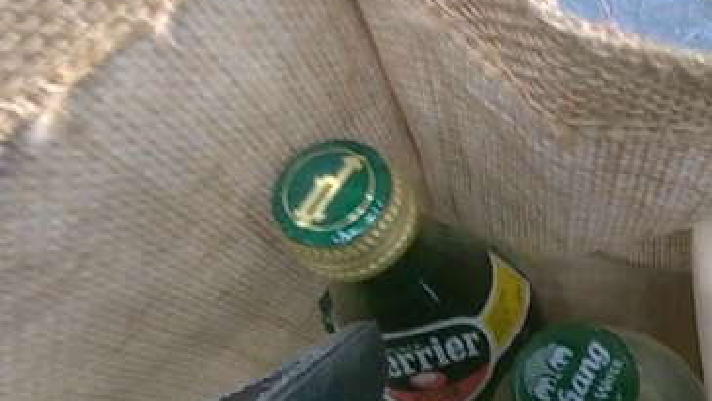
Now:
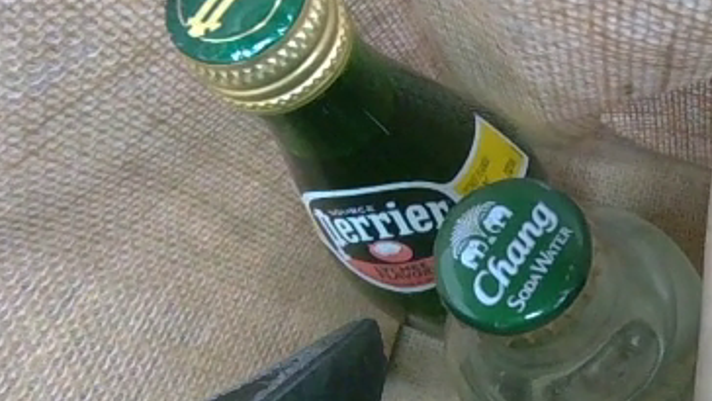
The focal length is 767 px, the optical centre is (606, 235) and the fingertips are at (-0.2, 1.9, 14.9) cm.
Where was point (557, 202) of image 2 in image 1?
[606, 338]
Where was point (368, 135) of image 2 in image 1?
[419, 286]
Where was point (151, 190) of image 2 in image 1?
[206, 352]
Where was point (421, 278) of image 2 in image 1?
[451, 400]
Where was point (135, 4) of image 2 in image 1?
[226, 205]
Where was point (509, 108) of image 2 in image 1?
[521, 246]
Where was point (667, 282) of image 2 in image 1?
[679, 387]
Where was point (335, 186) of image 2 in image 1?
[389, 330]
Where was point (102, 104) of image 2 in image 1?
[188, 288]
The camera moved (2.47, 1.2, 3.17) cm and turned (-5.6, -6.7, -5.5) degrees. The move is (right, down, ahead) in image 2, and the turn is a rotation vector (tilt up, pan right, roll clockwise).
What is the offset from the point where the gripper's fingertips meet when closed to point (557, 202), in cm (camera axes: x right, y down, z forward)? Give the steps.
Same point in image 1: (606, 338)
Lens distortion: small
With the camera's turn undone = (606, 338) rotated by (5.6, 6.7, 5.5) degrees = (689, 267)
Shift in x = 689 - 557 = 132 px
Pixels from centre = 689 - 606 = 83 px
Depth = (focal length · move right - pixels from centre · move ahead) / shift = (767 · 2.47 - 83 · 3.17) / 132 = (1894.49 - 263.11) / 132 = 1631.38 / 132 = 12.4 cm
Right of the camera = (x - centre x) · depth / focal length = (557 - 606) · 12.4 / 767 = -0.8 cm
Down from the camera = (y - centre y) · depth / focal length = (202 - 235) · 12.4 / 767 = -0.5 cm
Offset = (right, down, depth) - fingertips = (-0.8, -0.5, 12.4) - (-0.2, 1.9, 14.9) = (-0.6, -2.4, -2.5) cm
If I closed now, would that point be between the fingertips? no
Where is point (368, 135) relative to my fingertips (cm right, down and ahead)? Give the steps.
Same point in image 1: (419, 286)
Lens distortion: small
With the camera's turn undone = (419, 286) rotated by (5.6, 6.7, 5.5) degrees = (511, 197)
Shift in x = 511 - 368 = 143 px
Pixels from centre = 511 - 606 = -95 px
Depth = (focal length · move right - pixels from centre · move ahead) / shift = (767 · 2.47 - (-95) · 3.17) / 143 = (1894.49 - (-301.15)) / 143 = 2195.64 / 143 = 15.4 cm
Right of the camera = (x - centre x) · depth / focal length = (368 - 606) · 15.4 / 767 = -4.8 cm
Down from the camera = (y - centre y) · depth / focal length = (135 - 235) · 15.4 / 767 = -2.0 cm
Offset = (right, down, depth) - fingertips = (-4.8, -2.0, 15.4) - (-0.2, 1.9, 14.9) = (-4.6, -3.9, 0.5) cm
If I closed now, would that point be between the fingertips? no
